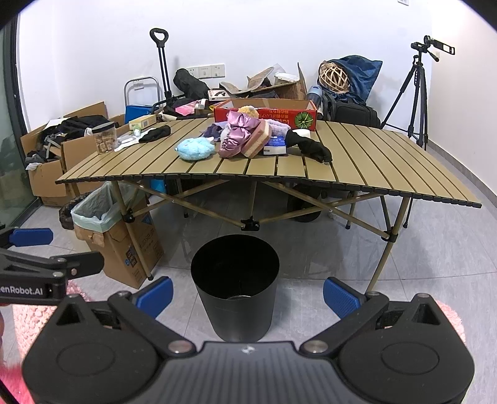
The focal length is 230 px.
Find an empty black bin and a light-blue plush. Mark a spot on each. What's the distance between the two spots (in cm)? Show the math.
Empty black bin: at (234, 280), depth ≈ 73.1 cm
Light-blue plush: at (196, 148), depth ≈ 48.4 cm
Offset in the image plane ≈ 35.4 cm
Depth offset = 73.1 − 48.4 = 24.7 cm
Straight-line distance = √(offset in the image plane² + depth offset²) = √(35.4² + 24.7²) = 43.2 cm
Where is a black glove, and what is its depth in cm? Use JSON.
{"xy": [311, 146], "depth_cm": 46.9}
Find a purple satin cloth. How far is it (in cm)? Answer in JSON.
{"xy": [238, 135], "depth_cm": 46.2}
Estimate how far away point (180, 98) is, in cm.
112.5
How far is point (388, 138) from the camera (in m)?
0.670
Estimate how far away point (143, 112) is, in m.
1.285
